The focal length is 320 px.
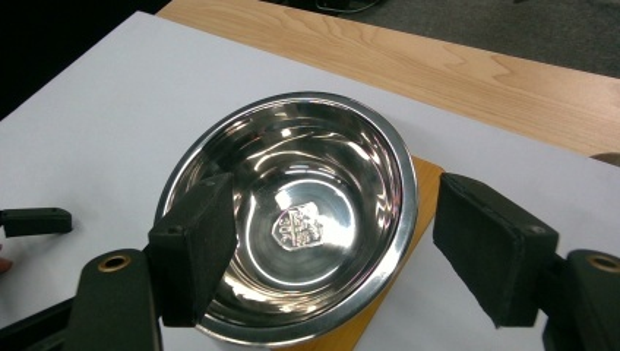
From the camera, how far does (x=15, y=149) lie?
0.339 meters

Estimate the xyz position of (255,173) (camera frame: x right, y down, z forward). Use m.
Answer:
(-0.035, -0.001, 0.208)

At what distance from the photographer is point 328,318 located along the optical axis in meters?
0.123

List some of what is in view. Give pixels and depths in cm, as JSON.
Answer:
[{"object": "bowl", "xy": [307, 154], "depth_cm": 20.4}, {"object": "mat", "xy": [427, 182], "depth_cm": 19.1}]

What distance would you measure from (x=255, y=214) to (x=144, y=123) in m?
0.174

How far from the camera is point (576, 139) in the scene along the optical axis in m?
0.206

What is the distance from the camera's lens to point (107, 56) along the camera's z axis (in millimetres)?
394

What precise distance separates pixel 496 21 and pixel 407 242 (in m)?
1.405

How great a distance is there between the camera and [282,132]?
7.91 inches

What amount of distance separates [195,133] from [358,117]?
0.161m

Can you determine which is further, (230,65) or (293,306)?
(230,65)

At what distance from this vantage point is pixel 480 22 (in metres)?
1.220

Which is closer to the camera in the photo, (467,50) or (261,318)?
(261,318)

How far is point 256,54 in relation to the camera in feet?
1.019

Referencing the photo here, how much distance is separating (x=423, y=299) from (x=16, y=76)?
2.029ft

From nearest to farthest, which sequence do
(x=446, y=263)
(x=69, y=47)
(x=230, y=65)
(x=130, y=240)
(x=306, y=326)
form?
(x=306, y=326), (x=446, y=263), (x=130, y=240), (x=230, y=65), (x=69, y=47)

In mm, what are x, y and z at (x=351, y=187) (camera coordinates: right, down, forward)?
(26, 8, 193)

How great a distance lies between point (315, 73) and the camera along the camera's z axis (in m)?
0.274
